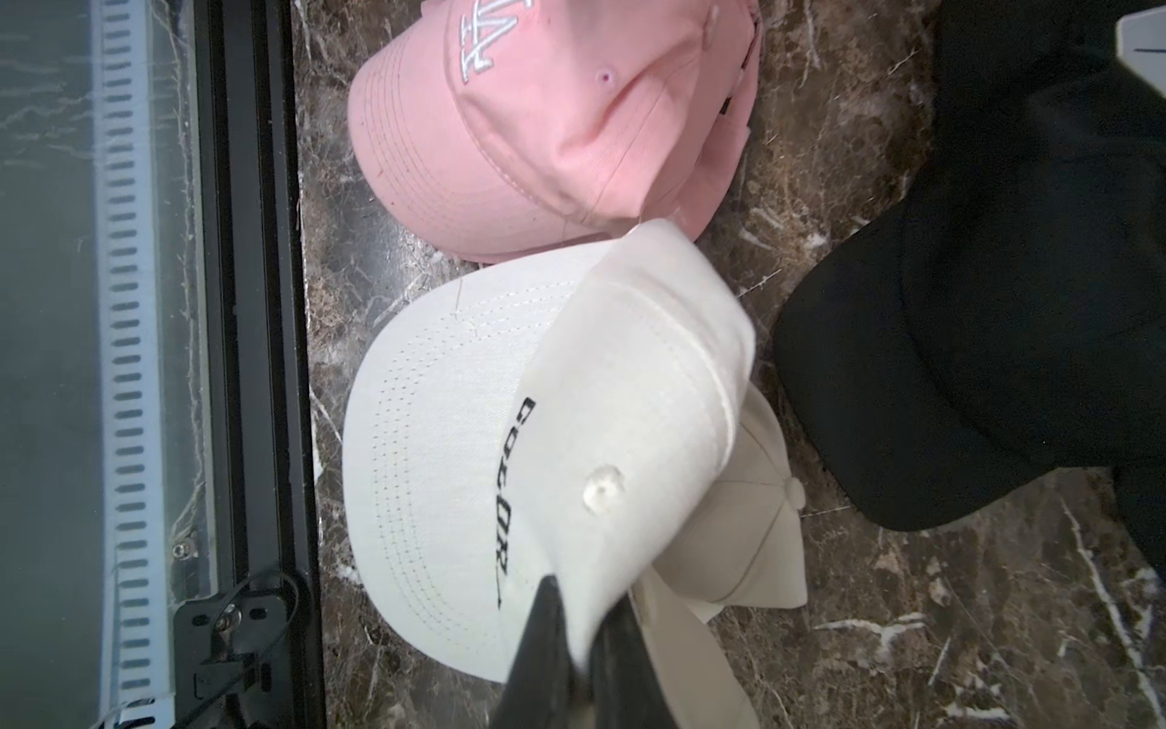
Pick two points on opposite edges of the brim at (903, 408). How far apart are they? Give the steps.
Real size ≈ 17.2 cm
Edges: (823, 261), (962, 516)
Apparent size = sqrt((962 - 823)^2 + (516 - 261)^2) = 290 px
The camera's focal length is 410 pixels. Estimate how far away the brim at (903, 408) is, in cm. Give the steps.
Depth = focal length * real size / apparent size = 410 * 17.2 / 290 = 24.3 cm
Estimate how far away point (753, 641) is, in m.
0.256
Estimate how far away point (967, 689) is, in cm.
25.5
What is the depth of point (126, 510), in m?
0.258
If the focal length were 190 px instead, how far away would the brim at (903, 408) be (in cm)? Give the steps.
Depth = focal length * real size / apparent size = 190 * 17.2 / 290 = 11.3 cm
